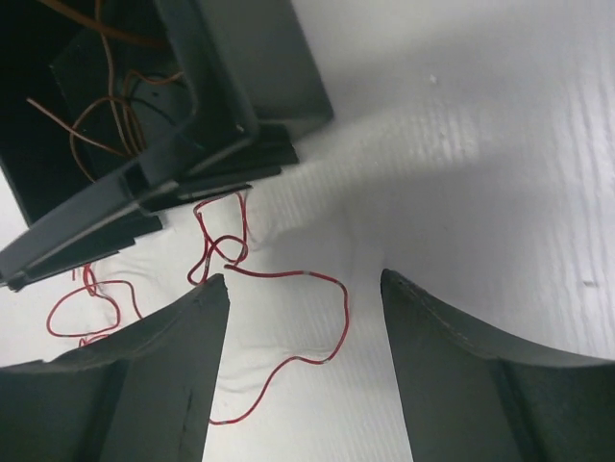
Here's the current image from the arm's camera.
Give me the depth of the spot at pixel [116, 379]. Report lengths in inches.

I'd say 2.5in.

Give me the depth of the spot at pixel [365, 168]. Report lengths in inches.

I'd say 5.7in.

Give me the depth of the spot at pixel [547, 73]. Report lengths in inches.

I'd say 4.4in.

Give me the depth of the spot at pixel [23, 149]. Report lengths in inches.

I'd say 7.3in.

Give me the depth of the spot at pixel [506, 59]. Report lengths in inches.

I'd say 4.6in.

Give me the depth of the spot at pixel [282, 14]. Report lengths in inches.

I'd say 5.1in.

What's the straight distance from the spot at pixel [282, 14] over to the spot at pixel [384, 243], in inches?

Close to 3.6in.

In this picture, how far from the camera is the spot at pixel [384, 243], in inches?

It's roughly 5.8in from the lens.

